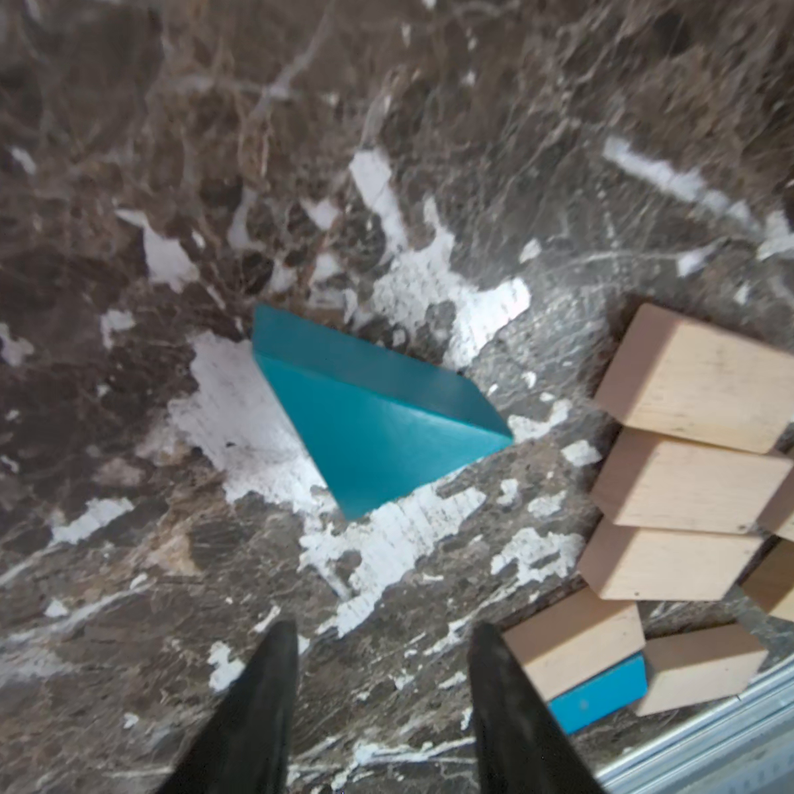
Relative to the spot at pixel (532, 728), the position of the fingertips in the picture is higher.
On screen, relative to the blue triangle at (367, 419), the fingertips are lower.
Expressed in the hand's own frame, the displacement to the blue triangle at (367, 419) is 0.00 m to the left, 0.05 m up and 0.01 m forward.
